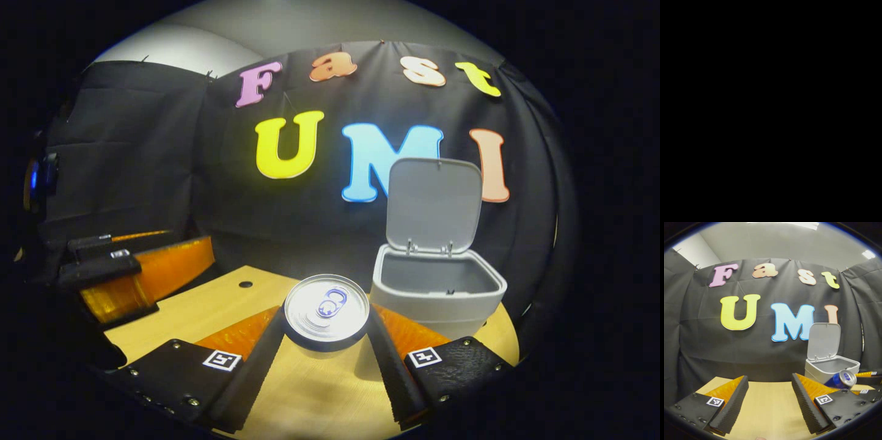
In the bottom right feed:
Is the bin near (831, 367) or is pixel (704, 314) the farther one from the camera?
pixel (704, 314)
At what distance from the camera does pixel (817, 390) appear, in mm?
Its depth is about 84 mm.
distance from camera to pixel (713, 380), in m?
Estimated at 0.585 m.
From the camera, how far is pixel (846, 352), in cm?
I'd estimate 70.4 cm.
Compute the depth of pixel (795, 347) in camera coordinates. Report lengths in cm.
Its depth is about 70.9 cm.
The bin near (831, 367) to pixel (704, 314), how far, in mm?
Straight line: 1032 mm.
